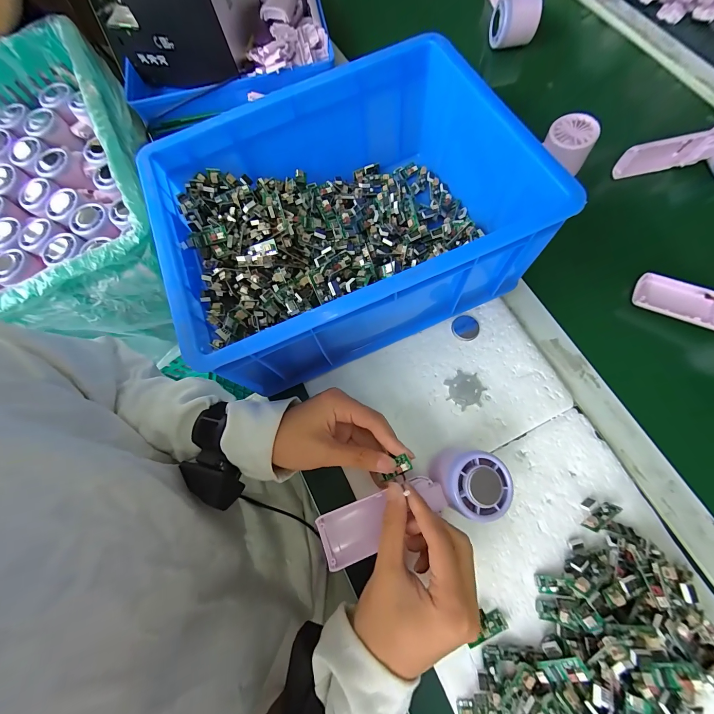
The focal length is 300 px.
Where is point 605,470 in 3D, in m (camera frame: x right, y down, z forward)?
(0.246, 0.112, 0.299)

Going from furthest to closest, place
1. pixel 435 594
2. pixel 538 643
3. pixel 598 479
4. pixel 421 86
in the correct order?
1. pixel 421 86
2. pixel 598 479
3. pixel 538 643
4. pixel 435 594

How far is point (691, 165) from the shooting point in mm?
395

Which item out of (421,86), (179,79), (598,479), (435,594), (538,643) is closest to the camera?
(435,594)

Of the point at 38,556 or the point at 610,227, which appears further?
the point at 610,227

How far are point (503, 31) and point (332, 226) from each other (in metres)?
0.43

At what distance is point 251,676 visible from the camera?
9.48 inches

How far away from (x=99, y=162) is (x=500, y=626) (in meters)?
0.76

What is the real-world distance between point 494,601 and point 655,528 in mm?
165

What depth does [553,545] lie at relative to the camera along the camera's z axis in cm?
28.4

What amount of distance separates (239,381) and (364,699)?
0.25 m

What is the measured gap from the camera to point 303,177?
37.3 cm

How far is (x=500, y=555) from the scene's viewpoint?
289 mm

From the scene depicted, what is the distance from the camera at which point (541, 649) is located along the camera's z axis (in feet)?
0.85

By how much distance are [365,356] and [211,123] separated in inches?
11.13

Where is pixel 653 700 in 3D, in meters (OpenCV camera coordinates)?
(0.221, 0.257, 0.226)

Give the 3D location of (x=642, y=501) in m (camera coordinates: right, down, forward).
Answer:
(0.273, 0.138, 0.289)

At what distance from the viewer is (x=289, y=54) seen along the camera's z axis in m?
0.43

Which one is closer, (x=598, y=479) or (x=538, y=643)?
(x=538, y=643)

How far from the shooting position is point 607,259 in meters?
0.54

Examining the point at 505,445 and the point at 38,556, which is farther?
the point at 505,445

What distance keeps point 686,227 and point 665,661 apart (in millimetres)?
550

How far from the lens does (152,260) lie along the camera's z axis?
1.235 feet
